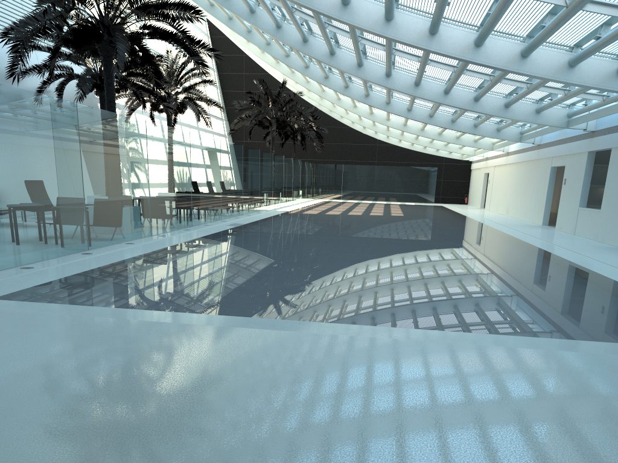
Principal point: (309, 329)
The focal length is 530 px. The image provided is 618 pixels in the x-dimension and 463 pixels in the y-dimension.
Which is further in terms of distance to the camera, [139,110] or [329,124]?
[329,124]

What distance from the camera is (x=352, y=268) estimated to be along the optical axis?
9.44m

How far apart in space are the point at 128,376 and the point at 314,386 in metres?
1.40

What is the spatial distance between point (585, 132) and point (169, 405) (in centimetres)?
1810

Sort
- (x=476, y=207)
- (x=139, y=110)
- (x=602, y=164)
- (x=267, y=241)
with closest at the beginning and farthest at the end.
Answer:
(x=267, y=241)
(x=602, y=164)
(x=139, y=110)
(x=476, y=207)

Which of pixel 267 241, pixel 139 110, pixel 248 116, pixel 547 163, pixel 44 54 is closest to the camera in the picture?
pixel 267 241

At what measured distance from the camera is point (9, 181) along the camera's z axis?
791 cm

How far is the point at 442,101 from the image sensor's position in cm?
1665

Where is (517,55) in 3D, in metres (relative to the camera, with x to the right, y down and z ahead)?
(4.25, -5.58, 10.72)

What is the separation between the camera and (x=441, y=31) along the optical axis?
10.8m

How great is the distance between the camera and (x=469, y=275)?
9.17 metres

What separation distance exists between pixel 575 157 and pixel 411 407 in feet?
58.1

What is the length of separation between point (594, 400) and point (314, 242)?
1002 centimetres

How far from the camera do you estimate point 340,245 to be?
12.8 metres

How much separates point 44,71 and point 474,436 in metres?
19.6

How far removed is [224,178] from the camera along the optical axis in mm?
18315

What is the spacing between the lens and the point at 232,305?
21.0ft

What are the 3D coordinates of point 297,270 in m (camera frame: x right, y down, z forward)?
(-0.19, -1.01, 9.05)

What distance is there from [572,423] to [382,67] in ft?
52.3

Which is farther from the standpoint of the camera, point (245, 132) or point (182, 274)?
point (245, 132)

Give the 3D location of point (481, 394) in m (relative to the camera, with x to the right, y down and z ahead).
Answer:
(1.26, 0.48, 3.84)

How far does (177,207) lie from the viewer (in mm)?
14315

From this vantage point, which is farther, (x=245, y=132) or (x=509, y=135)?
(x=245, y=132)
